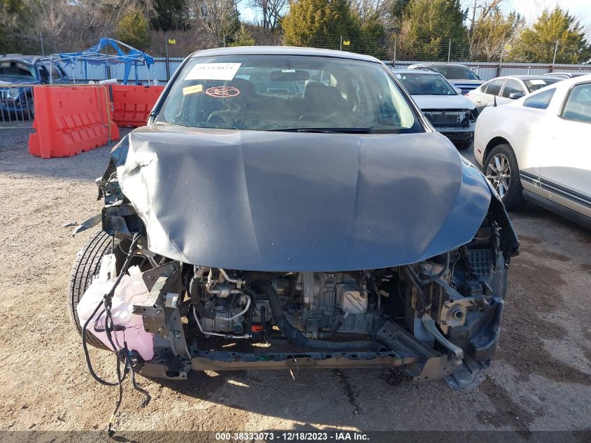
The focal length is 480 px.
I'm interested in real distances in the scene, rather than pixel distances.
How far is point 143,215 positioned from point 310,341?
0.98 meters

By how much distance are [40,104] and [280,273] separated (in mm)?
7854

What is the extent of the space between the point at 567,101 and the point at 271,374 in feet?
13.9

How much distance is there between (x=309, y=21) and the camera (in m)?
28.1

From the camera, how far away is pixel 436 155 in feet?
8.67

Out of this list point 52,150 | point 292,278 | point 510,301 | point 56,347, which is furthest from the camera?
point 52,150

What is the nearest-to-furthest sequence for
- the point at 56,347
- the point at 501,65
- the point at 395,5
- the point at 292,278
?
the point at 292,278, the point at 56,347, the point at 501,65, the point at 395,5

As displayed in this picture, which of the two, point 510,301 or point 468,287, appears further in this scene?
point 510,301

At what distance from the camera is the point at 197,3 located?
32.7 m

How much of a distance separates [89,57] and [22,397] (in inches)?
629

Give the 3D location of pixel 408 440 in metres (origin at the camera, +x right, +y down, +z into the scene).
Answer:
(0.54, 1.04, 2.31)

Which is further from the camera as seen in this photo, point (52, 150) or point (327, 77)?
point (52, 150)

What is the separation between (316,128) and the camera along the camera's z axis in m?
3.02

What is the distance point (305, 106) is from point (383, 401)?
1.87 meters

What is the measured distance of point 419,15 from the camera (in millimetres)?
32688

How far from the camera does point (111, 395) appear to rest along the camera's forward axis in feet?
8.45

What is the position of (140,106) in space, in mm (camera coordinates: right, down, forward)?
(-3939, -2923, 12359)

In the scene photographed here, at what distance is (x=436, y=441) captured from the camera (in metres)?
2.31

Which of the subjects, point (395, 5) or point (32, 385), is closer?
point (32, 385)

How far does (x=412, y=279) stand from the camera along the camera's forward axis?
220 centimetres

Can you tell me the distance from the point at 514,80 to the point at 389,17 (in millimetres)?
29722

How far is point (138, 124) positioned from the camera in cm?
1265

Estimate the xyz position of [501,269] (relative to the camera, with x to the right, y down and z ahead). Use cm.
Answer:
(112, 26, 264)
